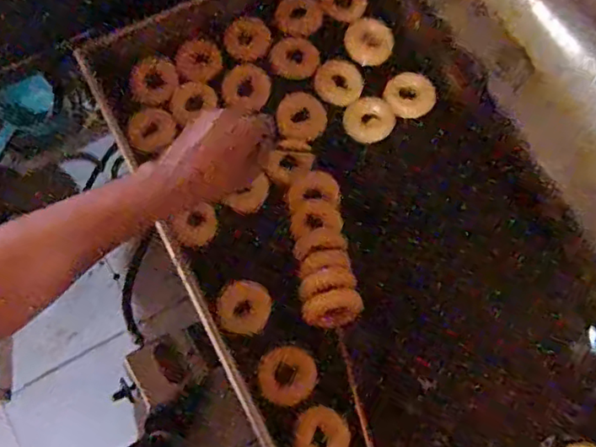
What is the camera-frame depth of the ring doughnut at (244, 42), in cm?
88.0
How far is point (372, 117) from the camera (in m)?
0.857
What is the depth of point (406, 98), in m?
0.853
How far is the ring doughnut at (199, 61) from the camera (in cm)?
85.6
